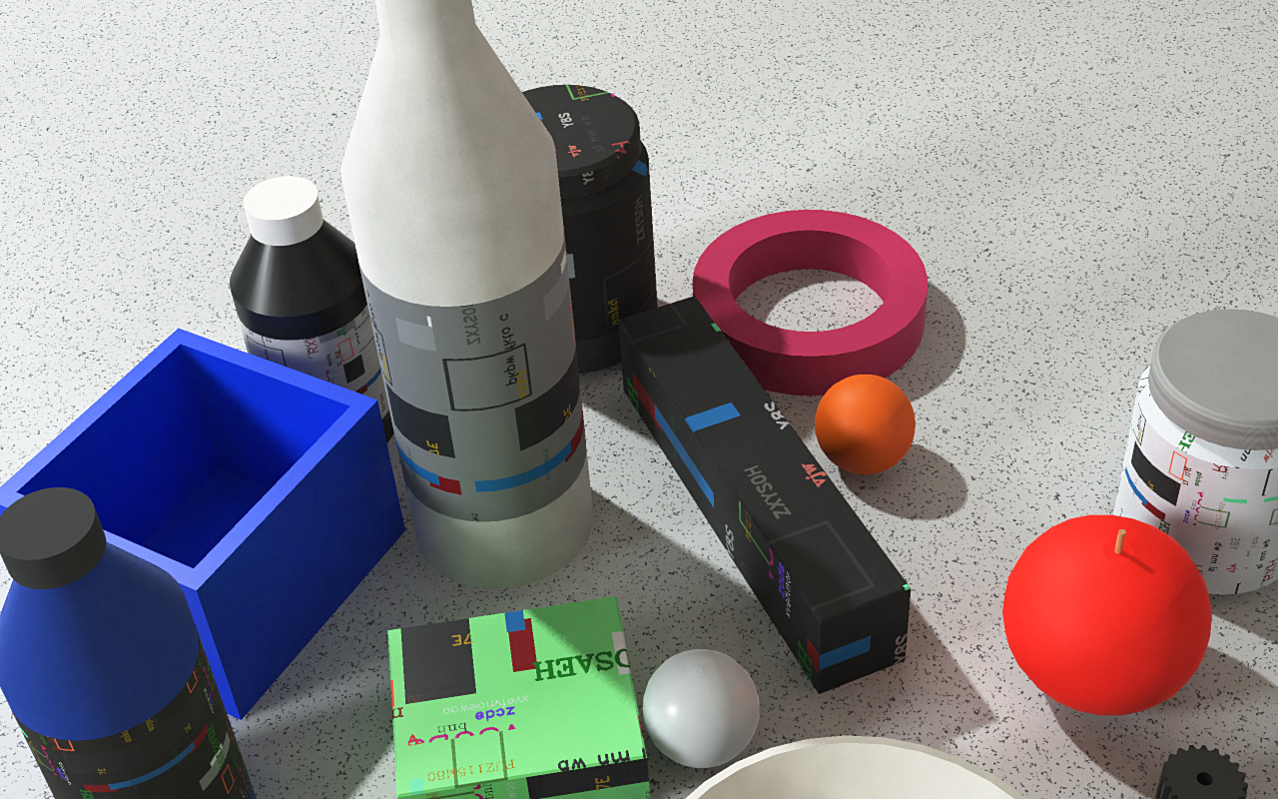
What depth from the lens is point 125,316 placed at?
33.37 inches

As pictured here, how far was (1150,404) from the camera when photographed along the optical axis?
0.648 meters

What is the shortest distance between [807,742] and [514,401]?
0.164 meters

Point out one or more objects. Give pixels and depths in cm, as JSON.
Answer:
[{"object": "bottle", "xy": [306, 292], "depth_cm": 69.9}, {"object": "box", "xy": [517, 707], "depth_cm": 62.2}]

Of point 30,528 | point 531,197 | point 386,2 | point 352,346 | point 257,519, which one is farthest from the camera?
point 352,346

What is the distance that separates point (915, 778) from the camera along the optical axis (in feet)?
1.917

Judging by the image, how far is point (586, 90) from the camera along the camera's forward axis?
0.764 meters

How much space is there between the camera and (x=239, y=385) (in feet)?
2.321

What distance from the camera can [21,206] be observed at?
922 millimetres

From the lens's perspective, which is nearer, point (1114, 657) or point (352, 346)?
point (1114, 657)

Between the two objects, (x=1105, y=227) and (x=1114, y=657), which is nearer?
(x=1114, y=657)

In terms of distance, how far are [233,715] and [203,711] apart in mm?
99

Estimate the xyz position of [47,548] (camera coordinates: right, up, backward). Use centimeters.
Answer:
(-17.5, -4.4, -50.6)

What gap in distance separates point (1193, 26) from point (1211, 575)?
44.5 cm

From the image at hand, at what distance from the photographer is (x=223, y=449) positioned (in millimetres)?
747

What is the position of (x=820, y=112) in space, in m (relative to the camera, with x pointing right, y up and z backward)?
(0.101, 0.159, -0.948)

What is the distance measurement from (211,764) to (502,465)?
0.511 feet

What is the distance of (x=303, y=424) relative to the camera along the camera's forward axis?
0.702 metres
